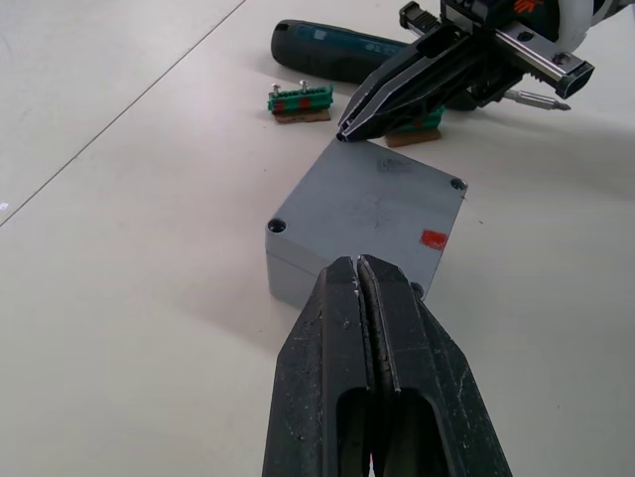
### please estimate depth for the point at x=195, y=15
Use inches. Number only.
14.0

### please estimate depth for the point at x=29, y=193
Use inches. Number only.
9.0

### please estimate depth for the point at x=315, y=118
Use inches. Number only.
11.0

### please estimate depth for the point at x=270, y=72
Use inches. Number only.
12.3

